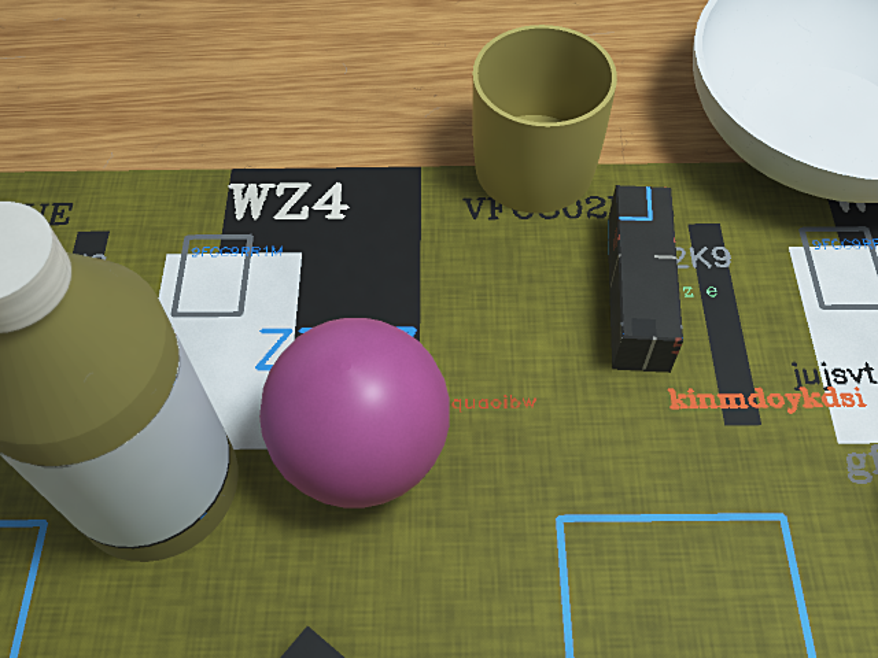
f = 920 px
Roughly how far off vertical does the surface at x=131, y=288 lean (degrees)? 31
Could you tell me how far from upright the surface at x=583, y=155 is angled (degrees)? 2
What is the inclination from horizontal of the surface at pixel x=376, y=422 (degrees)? 36
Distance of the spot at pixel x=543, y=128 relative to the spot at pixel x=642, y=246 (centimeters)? 6
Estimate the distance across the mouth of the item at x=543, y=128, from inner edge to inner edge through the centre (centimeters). 5
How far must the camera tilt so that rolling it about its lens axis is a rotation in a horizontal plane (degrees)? 32
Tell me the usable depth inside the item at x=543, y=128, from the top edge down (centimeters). 5
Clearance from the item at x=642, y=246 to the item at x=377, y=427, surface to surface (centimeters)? 7
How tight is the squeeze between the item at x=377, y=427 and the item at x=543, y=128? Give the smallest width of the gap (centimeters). 10
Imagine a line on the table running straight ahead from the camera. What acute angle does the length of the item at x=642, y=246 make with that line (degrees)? 5
